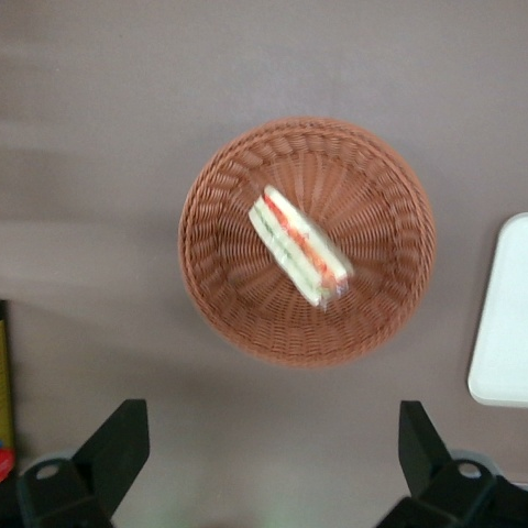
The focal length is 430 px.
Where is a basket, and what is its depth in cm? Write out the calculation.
Location: (219, 298)
Opposite edges: (178, 242), (435, 242)
Apparent size = 435 - 178 = 257 px
True size ~ 29.3 cm
Depth = focal length * true size / apparent size = 430 * 29.3 / 257 = 49.0 cm
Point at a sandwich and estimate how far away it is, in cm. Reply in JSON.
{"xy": [300, 245], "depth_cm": 44.9}
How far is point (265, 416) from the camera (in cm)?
61.3
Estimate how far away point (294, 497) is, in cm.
65.1
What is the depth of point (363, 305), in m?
0.551
